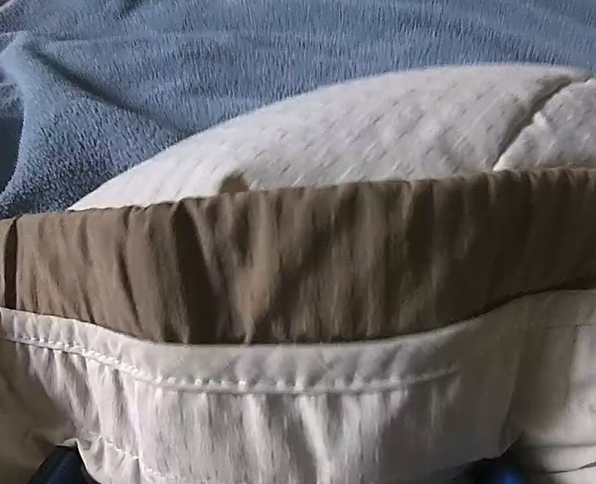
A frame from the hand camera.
Prompt: Please report the distance between the lens and the surface at (77, 463). [cm] Answer in a sentence.
Response: I'd estimate 9.0 cm.

Prompt: Estimate the true distance between the surface at (503, 185) and the surface at (294, 28). [cm] Tell me briefly.
Response: About 23.2 cm, straight-line.

Prompt: need distance the surface at (556, 194) to the surface at (395, 35)
[cm] Tell me briefly.
Response: Roughly 20.6 cm in a straight line.

Prompt: Judging from the image, how far is the surface at (77, 463) from the surface at (98, 52) (cm)? Answer in a sentence.
Response: It's about 25.5 cm.

